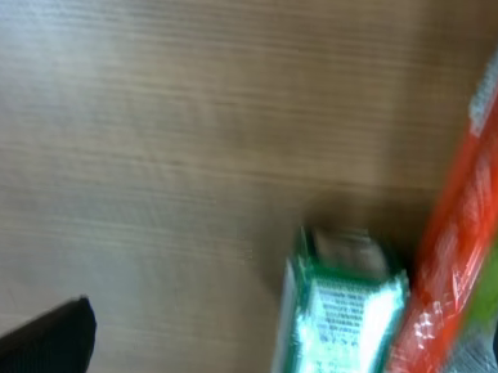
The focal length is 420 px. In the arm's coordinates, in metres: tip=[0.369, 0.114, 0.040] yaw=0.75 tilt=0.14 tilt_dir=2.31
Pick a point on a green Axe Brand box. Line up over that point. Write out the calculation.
Green Axe Brand box: at (345, 278)
Spot straight below the gripper: (294, 251)
Gap right in the image ≈ 0.014 m
Gap up in the image ≈ -0.004 m
Image right, in the arm's axes = (cos(yaw), sin(yaw)) = (cos(0.75), sin(0.75)) = (0.732, 0.682)
Image up, in the arm's axes = (-sin(yaw), cos(yaw)) = (-0.682, 0.732)
Move = gap right × image right + gap up × image up = 0.014 × (0.732, 0.682) + (-0.004) × (-0.682, 0.732) = (0.013, 0.007) m
New position = tip + move = (0.369, 0.114) + (0.013, 0.007) = (0.382, 0.121) m
Length of the move = √(0.013² + 0.007²) = 0.015 m
Lined up already (within 0.02 m)? 0.015 < 0.02, so yes
